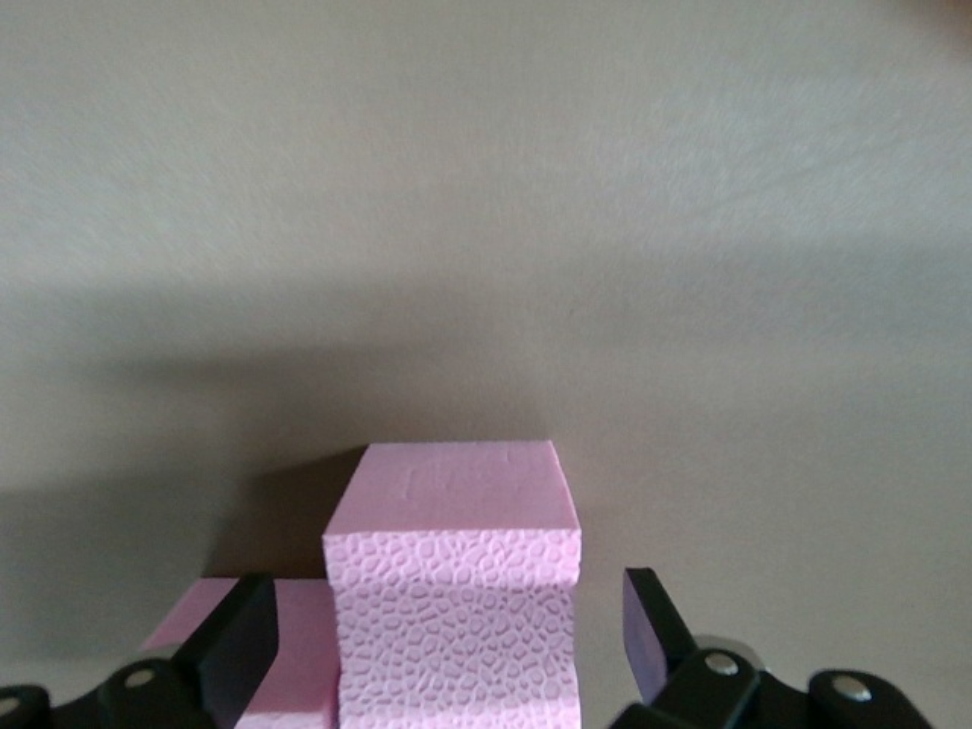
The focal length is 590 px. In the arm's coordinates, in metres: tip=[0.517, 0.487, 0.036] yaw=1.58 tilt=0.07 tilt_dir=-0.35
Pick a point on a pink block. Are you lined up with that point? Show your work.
Pink block: pixel (453, 538)
Going straight down, the gripper lands at: (450, 581)
Offset right in the picture ≈ 0.003 m
Offset up in the picture ≈ 0.026 m
Picture right, in the arm's axes = (cos(yaw), sin(yaw)) = (cos(1.58), sin(1.58)) = (-0.009, 1.000)
Picture up, in the arm's axes = (-sin(yaw), cos(yaw)) = (-1.000, -0.009)
Move = offset right * picture right + offset up * picture up = 0.003 * (-0.009, 1.000) + 0.026 * (-1.000, -0.009) = (-0.026, 0.003) m
Target = tip + move = (0.517, 0.487) + (-0.026, 0.003) = (0.491, 0.490) m
Distance to move = sqrt((-0.026)^2 + 0.003^2) = 0.026 m
Lined up (within 0.02 m)? 0.026 >= 0.02, so no
